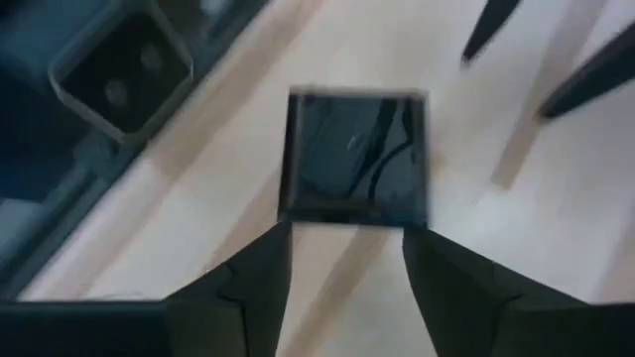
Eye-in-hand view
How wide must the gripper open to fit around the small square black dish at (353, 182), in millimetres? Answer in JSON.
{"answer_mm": 61}
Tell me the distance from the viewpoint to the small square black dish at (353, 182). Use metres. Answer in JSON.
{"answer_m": 0.132}
